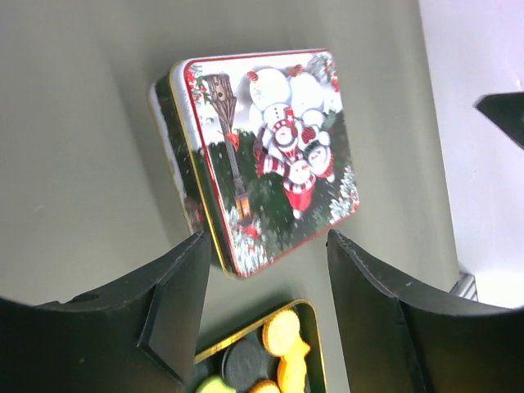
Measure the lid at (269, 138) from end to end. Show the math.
Physical span ~ 16.4 cm
Endpoints: (247, 54), (299, 245)
Span in pixels = sqrt((299 - 247)**2 + (245 - 54)**2) = 198 px
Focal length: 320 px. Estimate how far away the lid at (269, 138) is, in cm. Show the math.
Distance from the camera = focal length * physical span / span in pixels = 320 * 16.4 / 198 = 26.5 cm
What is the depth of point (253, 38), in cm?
32.3
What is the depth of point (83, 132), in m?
0.233
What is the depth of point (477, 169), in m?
0.604
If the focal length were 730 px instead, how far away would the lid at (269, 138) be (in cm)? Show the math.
Distance from the camera = focal length * physical span / span in pixels = 730 * 16.4 / 198 = 60.5 cm
